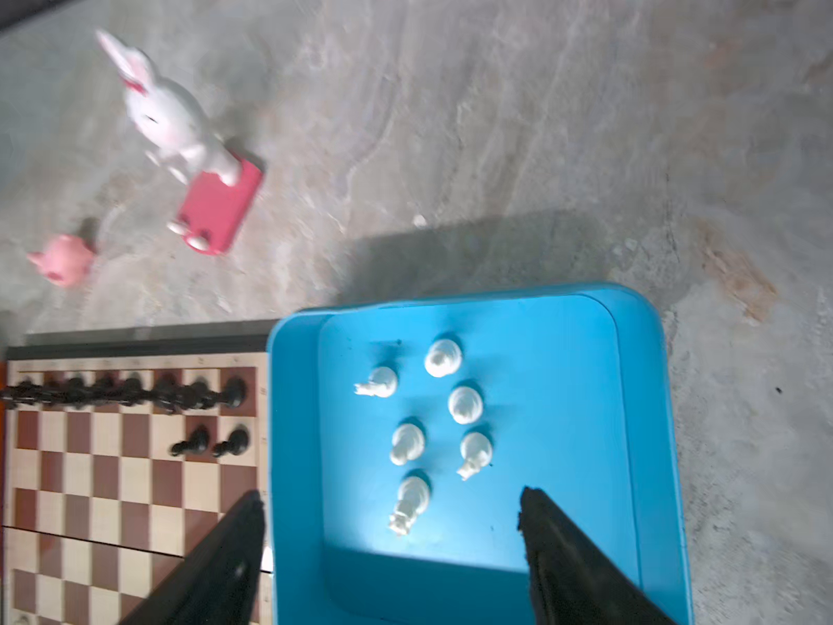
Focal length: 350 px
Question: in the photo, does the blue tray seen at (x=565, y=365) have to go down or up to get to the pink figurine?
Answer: Up

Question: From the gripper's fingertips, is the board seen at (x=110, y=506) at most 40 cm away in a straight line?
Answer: Yep

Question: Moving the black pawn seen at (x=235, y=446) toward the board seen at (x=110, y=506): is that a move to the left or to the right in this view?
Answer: Left

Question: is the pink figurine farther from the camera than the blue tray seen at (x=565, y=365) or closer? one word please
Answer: Farther

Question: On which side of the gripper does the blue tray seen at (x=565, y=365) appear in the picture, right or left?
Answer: Right

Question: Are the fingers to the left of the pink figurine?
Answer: Nope

